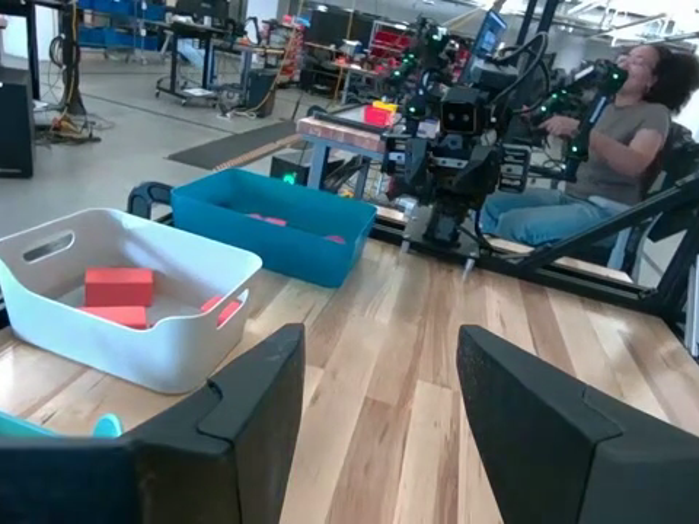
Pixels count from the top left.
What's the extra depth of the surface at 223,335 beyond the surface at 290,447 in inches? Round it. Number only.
12
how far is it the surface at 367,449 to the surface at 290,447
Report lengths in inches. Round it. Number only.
12
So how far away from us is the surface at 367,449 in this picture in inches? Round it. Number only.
14
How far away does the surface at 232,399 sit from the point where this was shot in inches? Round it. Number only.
3
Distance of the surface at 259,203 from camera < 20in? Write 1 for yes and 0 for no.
0
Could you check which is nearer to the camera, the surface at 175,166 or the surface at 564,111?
surface at 564,111
